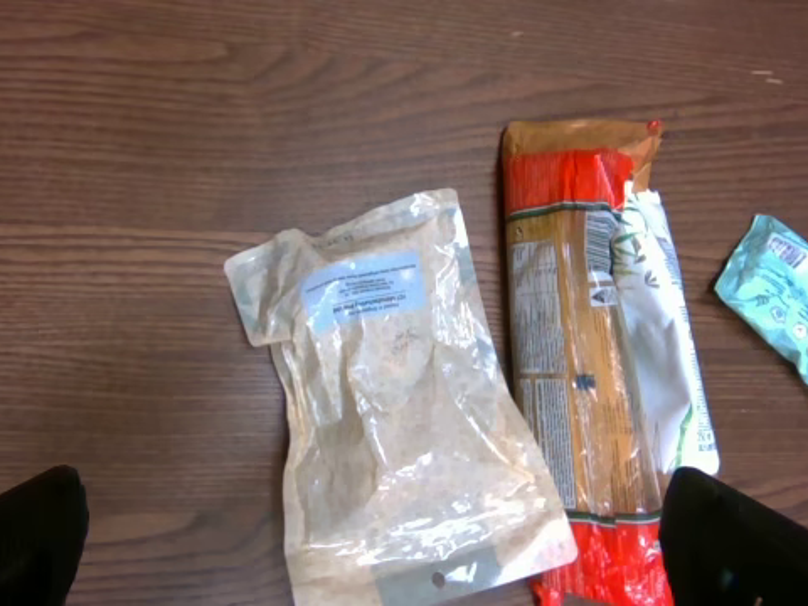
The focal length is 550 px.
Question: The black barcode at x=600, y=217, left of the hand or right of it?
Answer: right

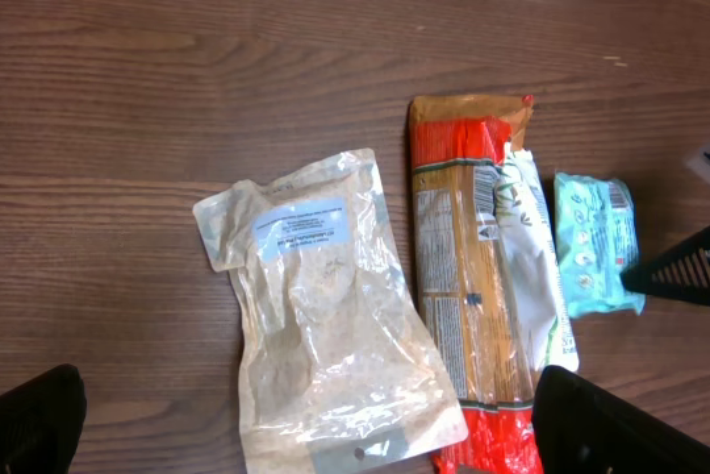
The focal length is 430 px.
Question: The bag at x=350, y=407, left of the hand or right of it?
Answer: right

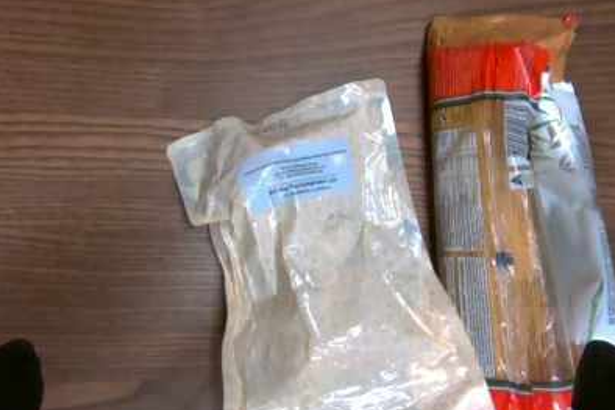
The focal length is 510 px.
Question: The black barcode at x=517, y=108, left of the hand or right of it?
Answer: right

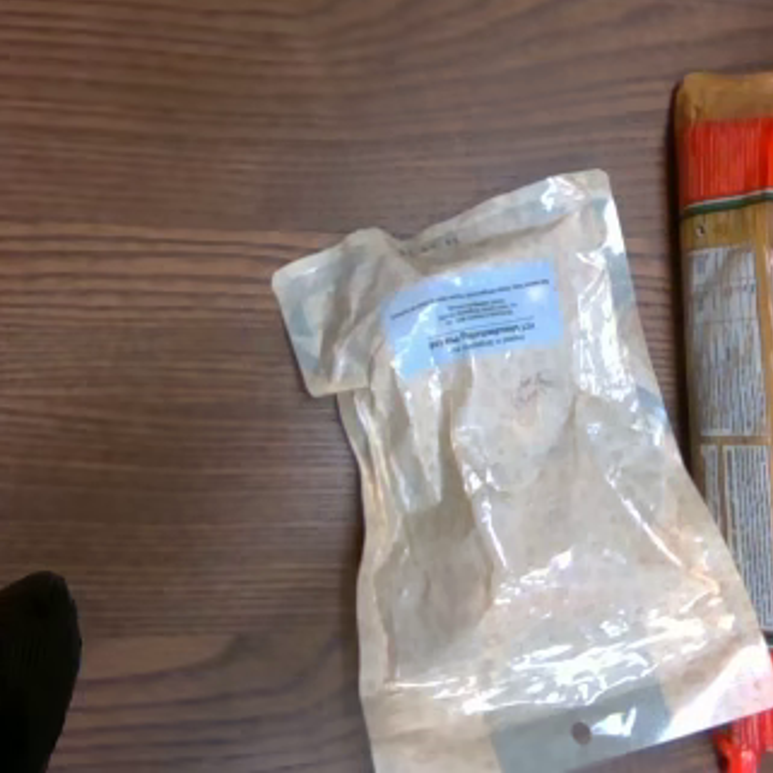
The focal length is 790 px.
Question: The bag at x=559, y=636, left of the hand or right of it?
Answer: right

